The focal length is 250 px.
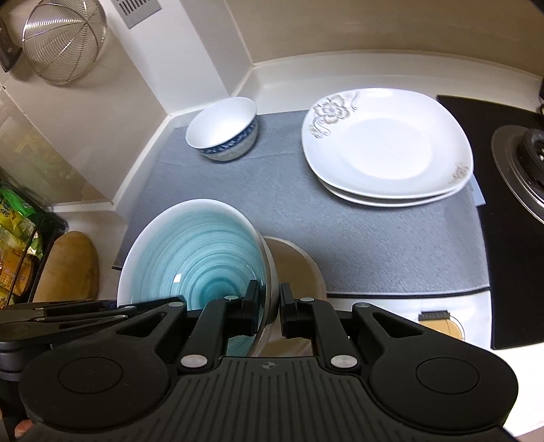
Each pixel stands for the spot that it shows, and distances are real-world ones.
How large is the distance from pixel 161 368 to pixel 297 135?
0.363 meters

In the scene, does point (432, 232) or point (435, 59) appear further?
point (435, 59)

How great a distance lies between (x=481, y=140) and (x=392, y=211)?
20.4 centimetres

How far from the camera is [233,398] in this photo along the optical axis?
0.145 feet

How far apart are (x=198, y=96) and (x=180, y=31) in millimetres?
133

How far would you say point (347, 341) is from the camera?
6.6 cm

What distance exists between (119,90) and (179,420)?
46.1 centimetres

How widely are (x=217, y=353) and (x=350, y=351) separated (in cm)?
3.6

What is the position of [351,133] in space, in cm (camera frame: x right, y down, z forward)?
(11.0, -12.5, 31.3)

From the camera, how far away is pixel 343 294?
0.768 ft

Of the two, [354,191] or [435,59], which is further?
[435,59]

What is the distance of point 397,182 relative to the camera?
0.252m

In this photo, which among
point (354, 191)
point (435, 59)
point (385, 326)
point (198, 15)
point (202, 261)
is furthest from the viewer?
point (435, 59)

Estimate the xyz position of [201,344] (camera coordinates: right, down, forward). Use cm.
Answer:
(-1.9, 3.3, 6.4)

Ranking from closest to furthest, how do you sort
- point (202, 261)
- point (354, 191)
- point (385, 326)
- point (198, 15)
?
1. point (385, 326)
2. point (202, 261)
3. point (354, 191)
4. point (198, 15)

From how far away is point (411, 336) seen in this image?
0.204ft

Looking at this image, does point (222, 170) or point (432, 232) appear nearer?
point (432, 232)

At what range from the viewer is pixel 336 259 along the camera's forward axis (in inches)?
10.01

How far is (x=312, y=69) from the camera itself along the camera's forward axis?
438 mm

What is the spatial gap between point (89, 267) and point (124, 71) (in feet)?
1.129

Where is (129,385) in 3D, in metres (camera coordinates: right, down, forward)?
(-0.031, 0.035, 0.043)

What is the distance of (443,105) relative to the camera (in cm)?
31.6

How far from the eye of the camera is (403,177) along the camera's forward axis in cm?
25.6
